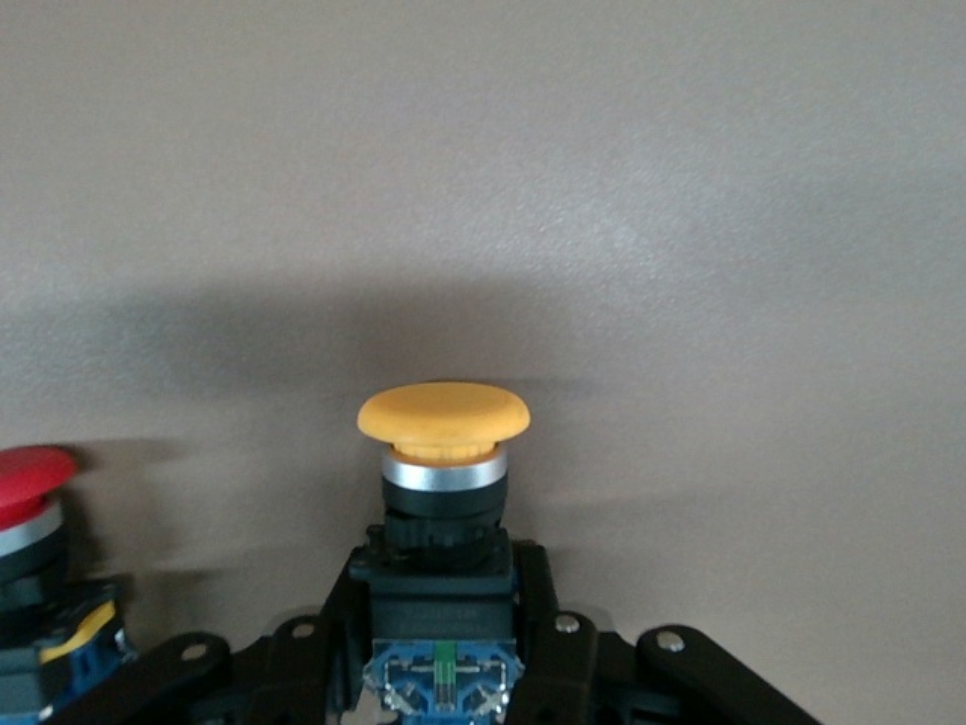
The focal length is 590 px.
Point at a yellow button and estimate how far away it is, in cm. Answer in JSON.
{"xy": [447, 423], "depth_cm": 13.0}
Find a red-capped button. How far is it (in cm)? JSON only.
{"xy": [35, 468], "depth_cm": 14.3}
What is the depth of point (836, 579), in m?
0.166
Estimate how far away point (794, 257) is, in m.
0.154
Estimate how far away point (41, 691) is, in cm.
13.6
